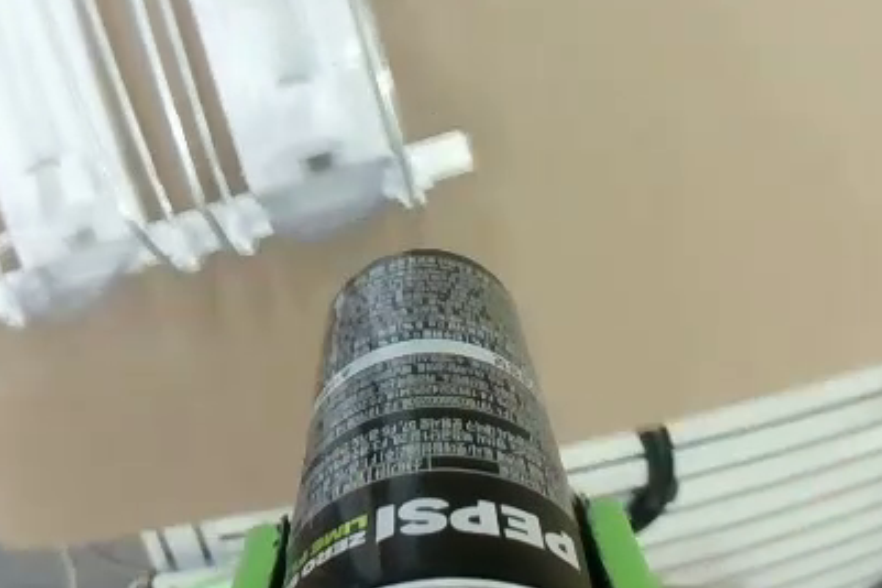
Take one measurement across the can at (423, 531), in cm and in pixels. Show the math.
Real size ≈ 4.8 cm
Endpoints: (290, 539), (577, 522)
Apparent size = √((577 − 290)² + (539 − 522)²) = 288 px
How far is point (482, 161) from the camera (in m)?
0.360
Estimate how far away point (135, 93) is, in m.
0.330
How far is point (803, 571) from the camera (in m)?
0.658
